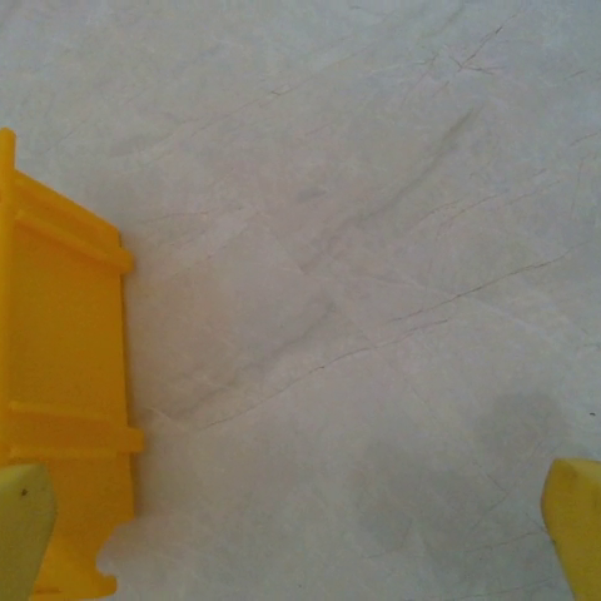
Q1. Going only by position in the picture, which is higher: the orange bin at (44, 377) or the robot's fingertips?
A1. In the picture, the orange bin at (44, 377) appears higher than the robot's fingertips.

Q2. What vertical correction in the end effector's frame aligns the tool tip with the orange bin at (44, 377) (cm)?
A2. It's 3.2 centimeters down in the gripper's frame.

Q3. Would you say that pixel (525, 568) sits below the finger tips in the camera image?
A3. Yes.

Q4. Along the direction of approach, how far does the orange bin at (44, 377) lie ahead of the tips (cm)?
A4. 8.1 centimeters or so.

